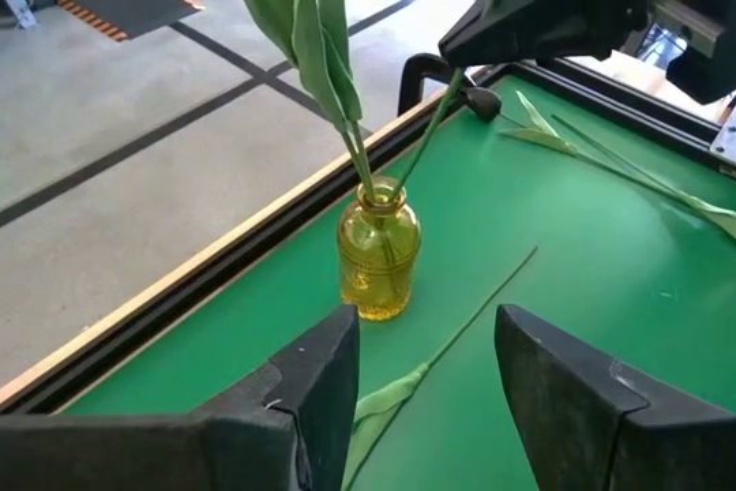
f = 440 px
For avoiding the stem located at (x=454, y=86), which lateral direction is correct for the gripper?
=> left
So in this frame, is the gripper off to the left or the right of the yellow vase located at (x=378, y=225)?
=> right
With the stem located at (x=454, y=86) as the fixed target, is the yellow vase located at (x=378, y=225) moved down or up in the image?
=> up
